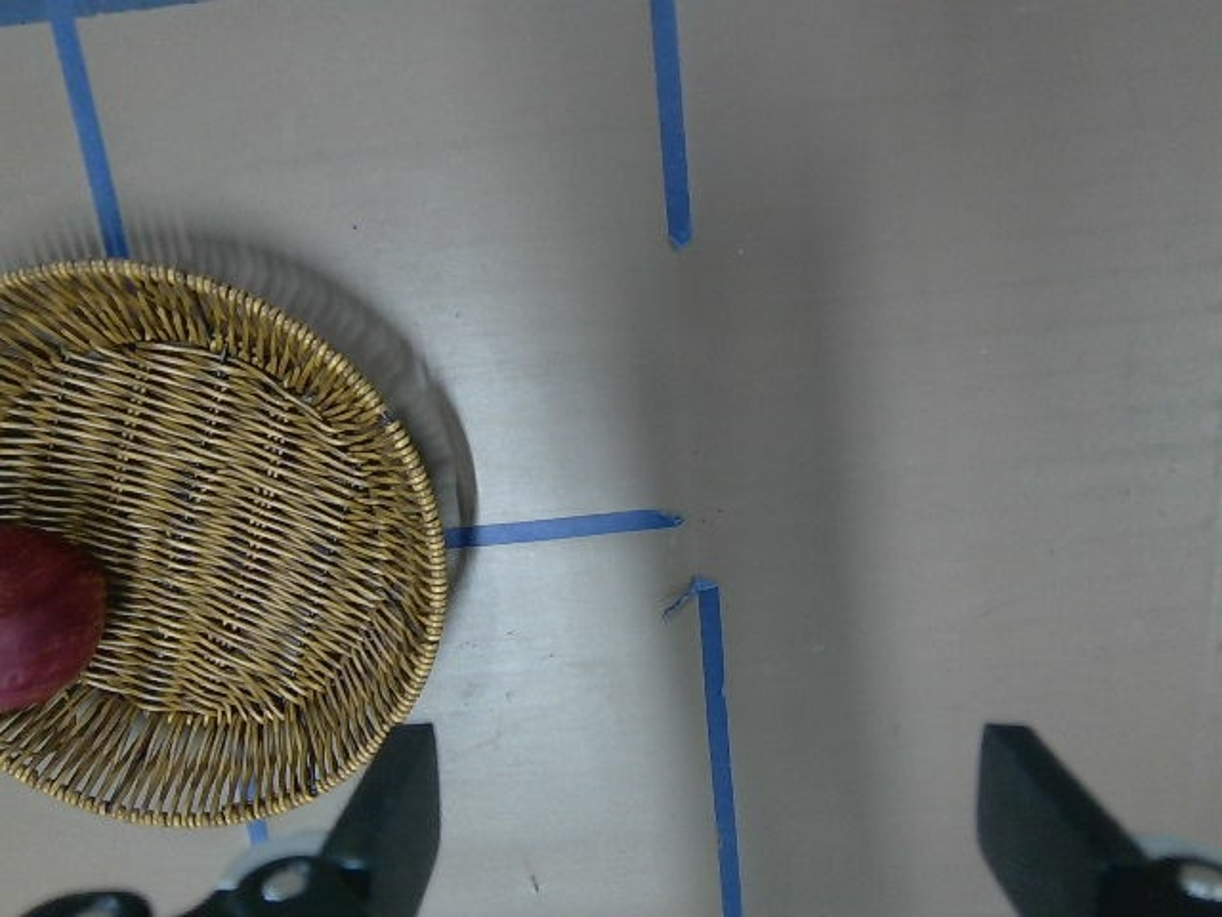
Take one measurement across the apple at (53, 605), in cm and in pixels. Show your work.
True size ~ 6.7 cm
Edge pixels: (53, 533), (53, 696)
Size in pixels = 696 - 533 = 163 px
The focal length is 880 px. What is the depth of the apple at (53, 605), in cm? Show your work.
Depth = focal length * true size / size in pixels = 880 * 6.7 / 163 = 36.2 cm
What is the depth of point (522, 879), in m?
0.451
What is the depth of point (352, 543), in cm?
39.8
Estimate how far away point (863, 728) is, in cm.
43.0
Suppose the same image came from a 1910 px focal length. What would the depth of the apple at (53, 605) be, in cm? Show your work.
Depth = focal length * true size / size in pixels = 1910 * 6.7 / 163 = 78.5 cm
